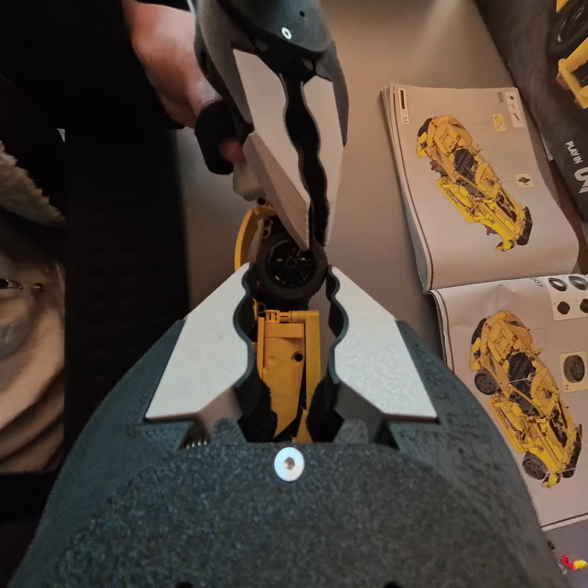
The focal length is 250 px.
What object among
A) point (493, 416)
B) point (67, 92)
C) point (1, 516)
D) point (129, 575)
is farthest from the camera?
point (493, 416)

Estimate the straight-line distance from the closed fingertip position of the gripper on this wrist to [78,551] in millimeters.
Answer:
131

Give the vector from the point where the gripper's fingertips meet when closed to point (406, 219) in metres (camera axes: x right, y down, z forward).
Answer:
(0.136, -0.074, 0.144)

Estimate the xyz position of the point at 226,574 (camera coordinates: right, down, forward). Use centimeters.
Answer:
(-1.0, 4.2, 3.7)

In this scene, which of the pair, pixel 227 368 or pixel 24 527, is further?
pixel 24 527

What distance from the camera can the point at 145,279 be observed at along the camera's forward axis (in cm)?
23.2

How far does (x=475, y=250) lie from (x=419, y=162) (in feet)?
0.42

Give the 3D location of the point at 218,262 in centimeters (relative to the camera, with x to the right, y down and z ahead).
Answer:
(-8.0, -3.3, 26.4)

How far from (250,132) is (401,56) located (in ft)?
1.18

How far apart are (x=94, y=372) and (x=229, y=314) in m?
0.19

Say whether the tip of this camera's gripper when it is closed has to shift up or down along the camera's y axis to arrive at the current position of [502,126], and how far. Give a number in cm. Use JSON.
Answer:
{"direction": "up", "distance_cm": 20.7}

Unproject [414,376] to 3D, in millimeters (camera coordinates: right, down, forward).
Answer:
(35, 24, 72)

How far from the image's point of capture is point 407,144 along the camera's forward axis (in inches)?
12.12

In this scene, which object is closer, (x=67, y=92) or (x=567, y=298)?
(x=67, y=92)

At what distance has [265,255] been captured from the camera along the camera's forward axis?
141 millimetres

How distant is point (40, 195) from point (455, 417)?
32.1 centimetres

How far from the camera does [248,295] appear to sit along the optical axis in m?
0.11

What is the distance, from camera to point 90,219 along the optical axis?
230 mm

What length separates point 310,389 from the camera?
0.14 meters

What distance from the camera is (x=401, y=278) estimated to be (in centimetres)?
28.3

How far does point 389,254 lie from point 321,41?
19.9 centimetres

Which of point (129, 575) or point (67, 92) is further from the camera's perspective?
point (67, 92)

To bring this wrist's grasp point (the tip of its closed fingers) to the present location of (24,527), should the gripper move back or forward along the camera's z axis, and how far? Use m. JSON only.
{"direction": "forward", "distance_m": 0.021}

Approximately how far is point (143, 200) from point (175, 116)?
8.5 cm

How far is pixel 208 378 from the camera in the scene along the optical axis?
7.1 cm

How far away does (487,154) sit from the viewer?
1.043ft

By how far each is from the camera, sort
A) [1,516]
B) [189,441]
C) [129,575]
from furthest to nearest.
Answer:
[1,516] > [189,441] > [129,575]
